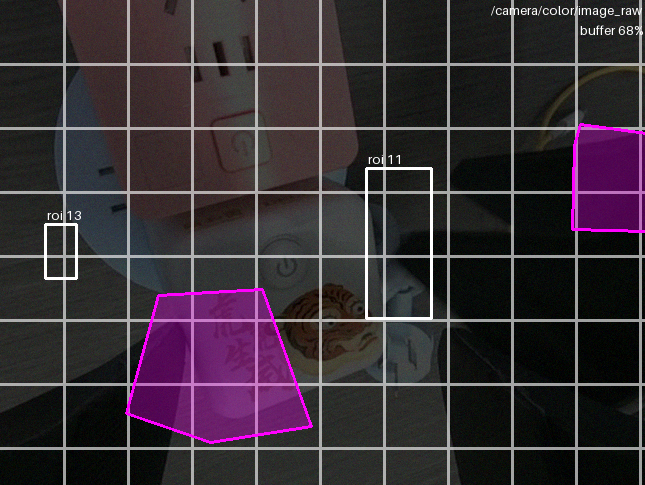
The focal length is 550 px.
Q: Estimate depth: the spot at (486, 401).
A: 106 millimeters.
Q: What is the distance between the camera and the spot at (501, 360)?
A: 113 millimeters.
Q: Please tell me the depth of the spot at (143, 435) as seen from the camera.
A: 111 millimeters.
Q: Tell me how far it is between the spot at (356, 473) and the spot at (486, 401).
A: 228 millimeters.
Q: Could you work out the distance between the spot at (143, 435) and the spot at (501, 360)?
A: 76 millimeters.
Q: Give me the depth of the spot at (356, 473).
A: 310 millimeters.
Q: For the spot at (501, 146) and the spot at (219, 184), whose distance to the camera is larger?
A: The spot at (501, 146).
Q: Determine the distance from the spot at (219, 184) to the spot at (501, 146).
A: 175 millimeters.
